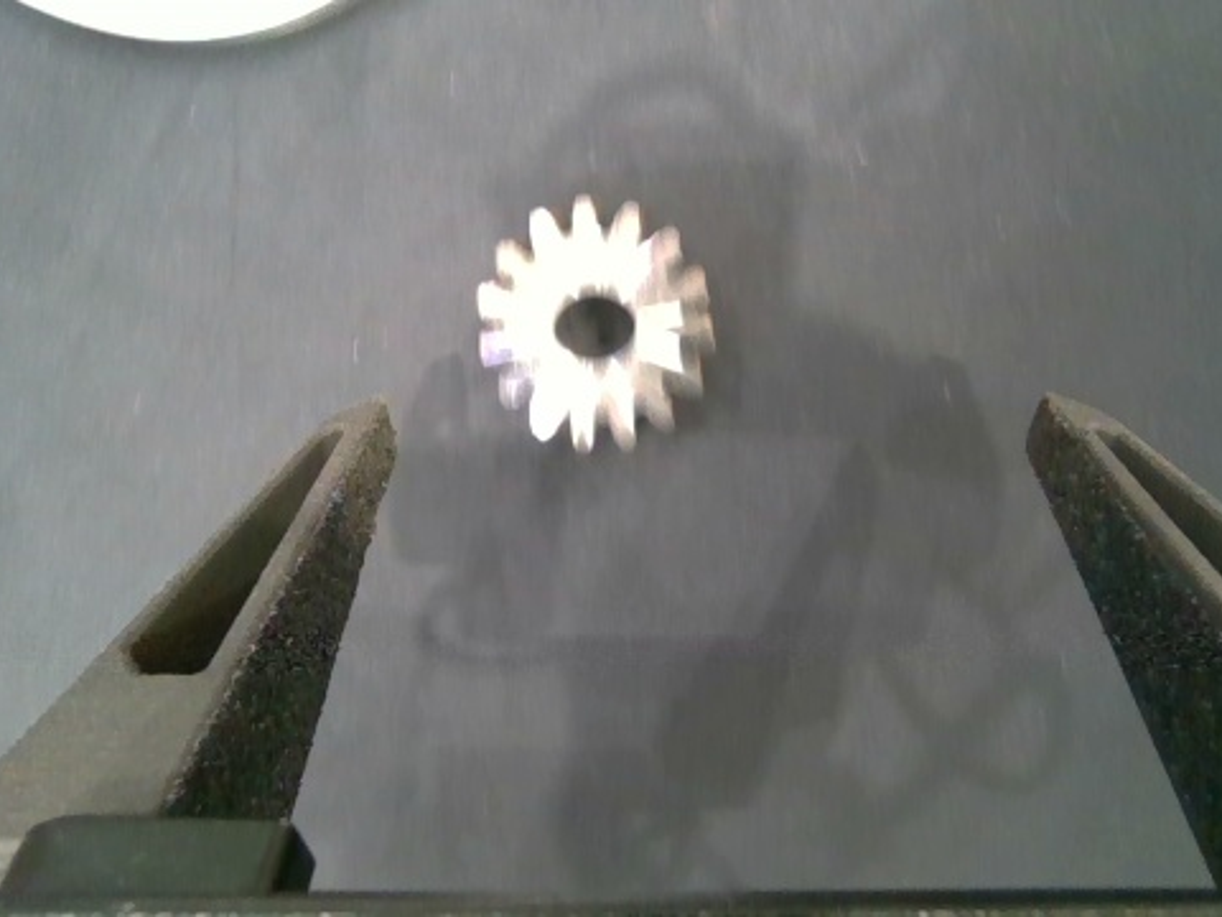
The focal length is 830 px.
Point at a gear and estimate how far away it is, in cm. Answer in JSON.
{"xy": [599, 329], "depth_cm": 16.4}
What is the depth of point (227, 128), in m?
0.162
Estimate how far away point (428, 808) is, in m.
0.211
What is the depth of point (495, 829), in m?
0.211
